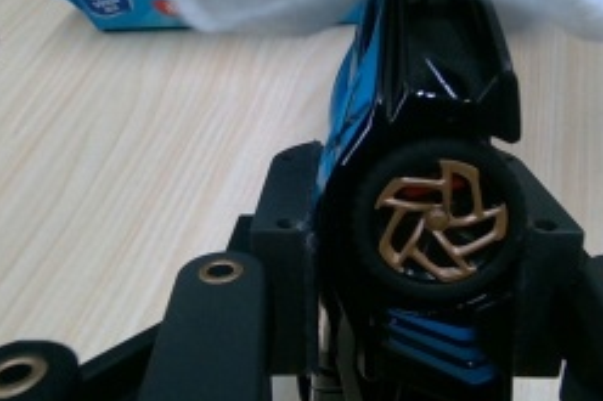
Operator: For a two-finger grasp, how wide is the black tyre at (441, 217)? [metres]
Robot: Maybe 0.025 metres.
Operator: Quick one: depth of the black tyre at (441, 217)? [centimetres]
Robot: Approximately 7.8 centimetres.
